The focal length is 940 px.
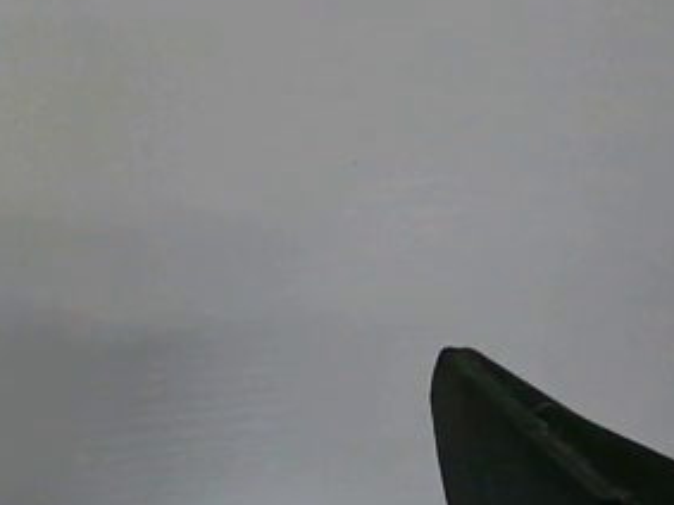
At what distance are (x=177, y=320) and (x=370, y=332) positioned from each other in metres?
0.075

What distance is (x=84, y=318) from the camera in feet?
0.918

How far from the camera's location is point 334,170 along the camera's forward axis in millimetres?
329

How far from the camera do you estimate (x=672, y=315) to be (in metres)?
0.422

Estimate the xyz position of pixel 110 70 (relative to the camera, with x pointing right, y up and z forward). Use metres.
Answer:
(-0.070, 0.057, 0.284)

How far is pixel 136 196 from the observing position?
0.289m

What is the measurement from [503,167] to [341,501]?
0.461ft

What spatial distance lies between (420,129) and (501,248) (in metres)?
0.058

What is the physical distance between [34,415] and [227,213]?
8.9 centimetres

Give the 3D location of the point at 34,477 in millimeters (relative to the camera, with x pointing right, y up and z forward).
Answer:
(-91, -68, 271)

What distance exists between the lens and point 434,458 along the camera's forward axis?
35.2cm

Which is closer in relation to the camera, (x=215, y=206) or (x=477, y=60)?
(x=215, y=206)

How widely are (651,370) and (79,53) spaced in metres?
0.274

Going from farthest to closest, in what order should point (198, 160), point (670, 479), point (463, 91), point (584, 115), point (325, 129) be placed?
point (584, 115) → point (463, 91) → point (325, 129) → point (198, 160) → point (670, 479)

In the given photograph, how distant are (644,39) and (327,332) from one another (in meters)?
0.197

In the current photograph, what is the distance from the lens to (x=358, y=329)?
33.4 centimetres

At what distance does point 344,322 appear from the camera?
331 mm

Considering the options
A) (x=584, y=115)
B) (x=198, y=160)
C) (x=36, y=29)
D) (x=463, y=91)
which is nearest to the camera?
(x=36, y=29)

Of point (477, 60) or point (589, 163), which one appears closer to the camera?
point (477, 60)

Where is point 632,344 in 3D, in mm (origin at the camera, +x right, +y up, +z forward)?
(122, -39, 409)

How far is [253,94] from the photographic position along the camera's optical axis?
0.312 meters

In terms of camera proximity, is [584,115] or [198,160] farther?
[584,115]

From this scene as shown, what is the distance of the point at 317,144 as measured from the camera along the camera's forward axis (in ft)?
1.068
